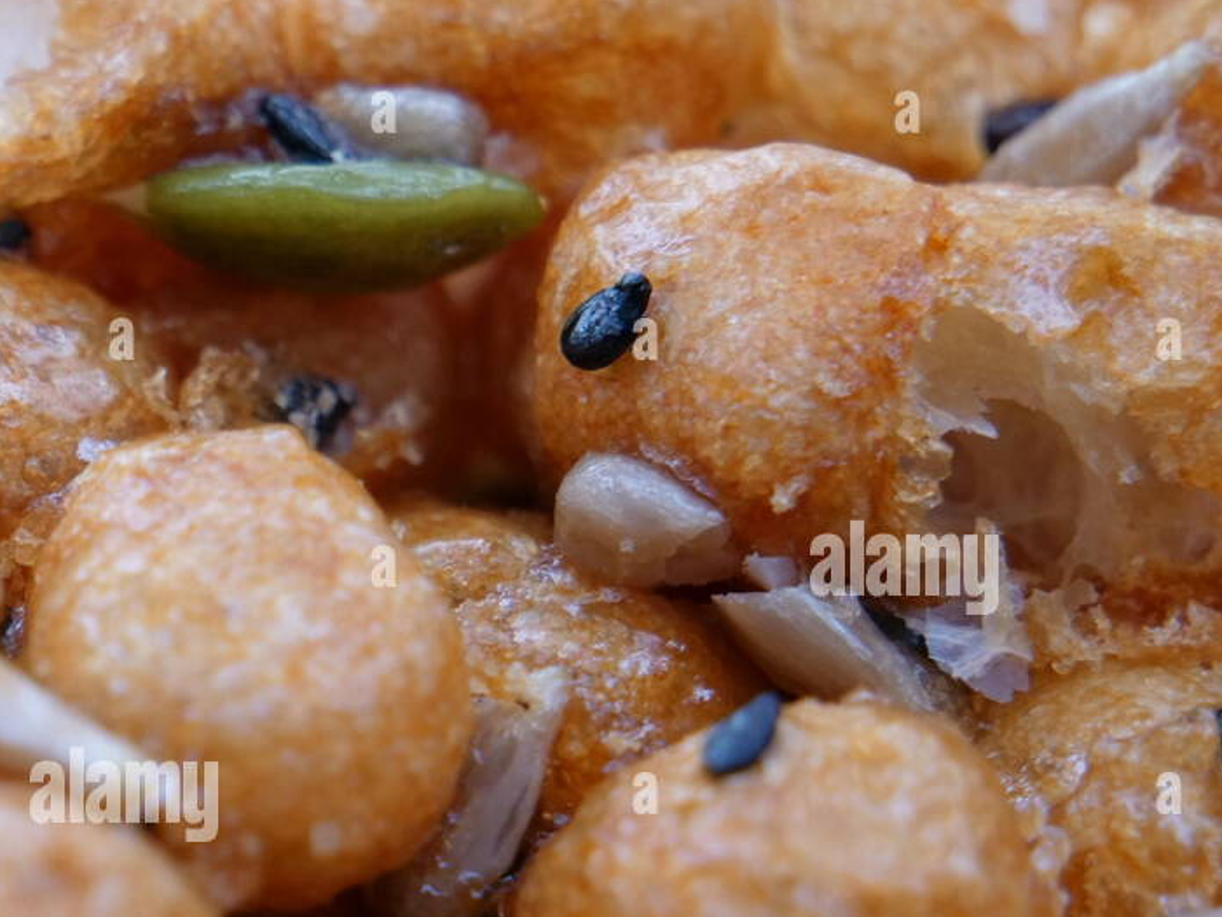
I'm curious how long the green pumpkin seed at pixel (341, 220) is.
1.4 centimeters
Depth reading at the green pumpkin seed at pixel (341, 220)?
12.0 centimeters
